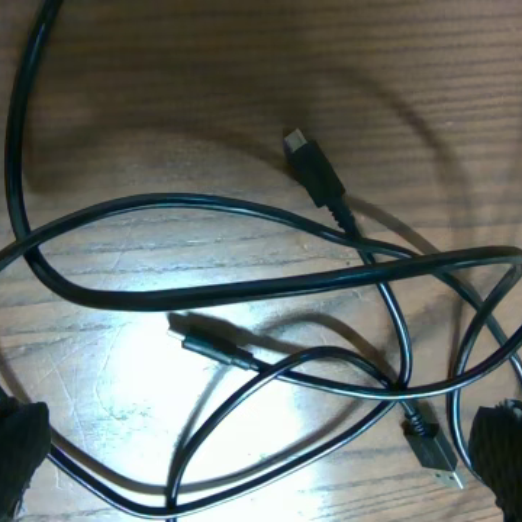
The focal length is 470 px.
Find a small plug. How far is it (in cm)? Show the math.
Pixel: (209, 345)
Edges: (170, 328), (258, 366)
Apparent span = sqrt((258 - 170)^2 + (366 - 328)^2) = 96 px
Physical span: about 3.5 cm
Depth = focal length * physical span / apparent span = 470 * 3.5 / 96 = 17.1 cm
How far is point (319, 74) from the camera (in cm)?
15.7
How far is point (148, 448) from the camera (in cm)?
17.8
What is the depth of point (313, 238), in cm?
17.0
